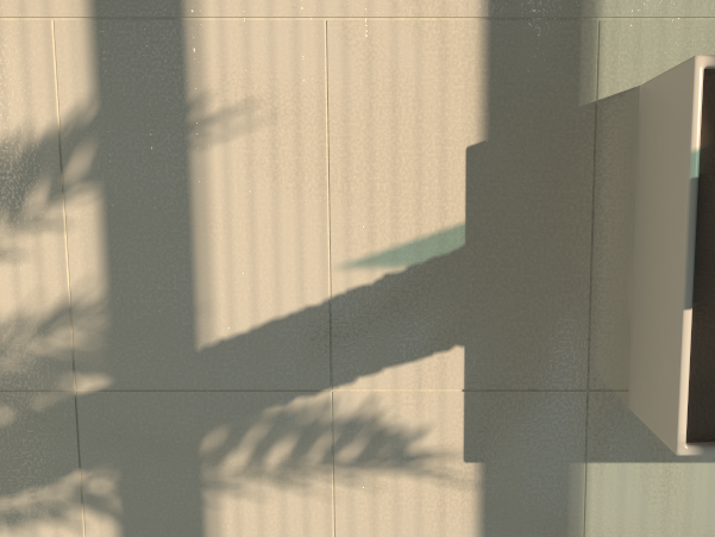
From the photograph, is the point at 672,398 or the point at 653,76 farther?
the point at 653,76

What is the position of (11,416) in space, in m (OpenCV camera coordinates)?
(-1.11, 0.48, 3.38)

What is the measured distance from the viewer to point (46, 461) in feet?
11.1

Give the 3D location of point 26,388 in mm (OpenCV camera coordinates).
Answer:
(-1057, 389, 3372)

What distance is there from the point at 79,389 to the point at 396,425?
103 cm

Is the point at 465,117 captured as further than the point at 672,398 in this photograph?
Yes

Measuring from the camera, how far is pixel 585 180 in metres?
3.22

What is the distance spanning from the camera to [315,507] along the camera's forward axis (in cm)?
334

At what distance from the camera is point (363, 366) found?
3.30 meters

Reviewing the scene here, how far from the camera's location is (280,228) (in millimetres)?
3290

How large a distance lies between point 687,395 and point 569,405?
69 centimetres

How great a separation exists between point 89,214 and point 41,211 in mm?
151

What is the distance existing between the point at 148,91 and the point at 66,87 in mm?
249

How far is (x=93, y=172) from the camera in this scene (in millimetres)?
3314

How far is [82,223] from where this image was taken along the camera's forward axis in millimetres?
3326

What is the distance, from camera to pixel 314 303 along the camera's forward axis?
330 cm

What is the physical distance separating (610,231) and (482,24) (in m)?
0.74

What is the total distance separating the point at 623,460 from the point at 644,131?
103cm

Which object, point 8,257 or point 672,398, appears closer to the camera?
point 672,398

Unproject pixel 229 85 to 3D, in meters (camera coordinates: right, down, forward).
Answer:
(-0.39, -0.55, 3.27)

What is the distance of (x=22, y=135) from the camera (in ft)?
10.9
